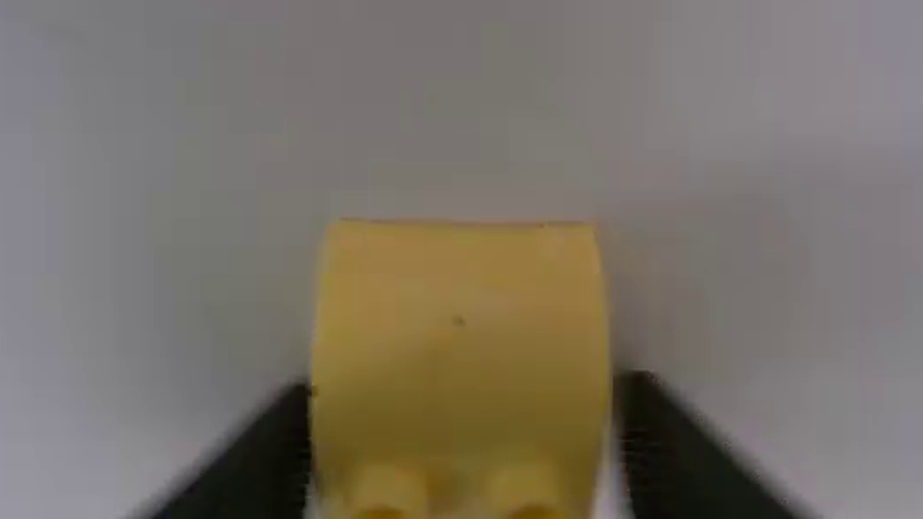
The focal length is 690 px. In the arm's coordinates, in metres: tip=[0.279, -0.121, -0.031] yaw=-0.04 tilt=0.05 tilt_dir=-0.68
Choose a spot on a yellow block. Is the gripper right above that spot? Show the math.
Yellow block: at (463, 348)
Going straight down, the gripper lands at: (470, 416)
Offset right in the picture ≈ -0.001 m
Offset up in the picture ≈ 0.024 m
Picture right, in the arm's axes = (cos(yaw), sin(yaw)) = (cos(-0.04), sin(-0.04)) = (0.999, -0.040)
Picture up, in the arm's axes = (-sin(yaw), cos(yaw)) = (0.040, 0.999)
Move = offset right × picture right + offset up × picture up = -0.001 × (0.999, -0.040) + 0.024 × (0.040, 0.999) = (0.000, 0.024) m
Goal = tip + move = (0.279, -0.121) + (0.000, 0.024) = (0.279, -0.097) m
Length of the move = √(0.000² + 0.024²) = 0.024 m
Lined up (within 0.02 m)? 0.024 ≥ 0.02, so no
